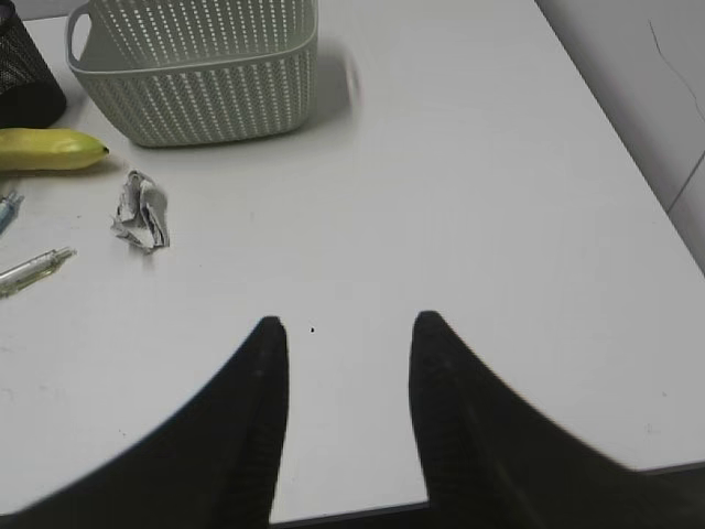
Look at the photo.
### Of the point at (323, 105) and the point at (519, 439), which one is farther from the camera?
point at (323, 105)

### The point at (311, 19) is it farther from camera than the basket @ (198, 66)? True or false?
True

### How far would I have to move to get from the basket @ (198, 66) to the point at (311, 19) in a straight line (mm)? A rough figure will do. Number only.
120

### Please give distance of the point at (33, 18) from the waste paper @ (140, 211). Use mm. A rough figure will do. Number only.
394

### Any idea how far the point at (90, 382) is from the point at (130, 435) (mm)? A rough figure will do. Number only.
50

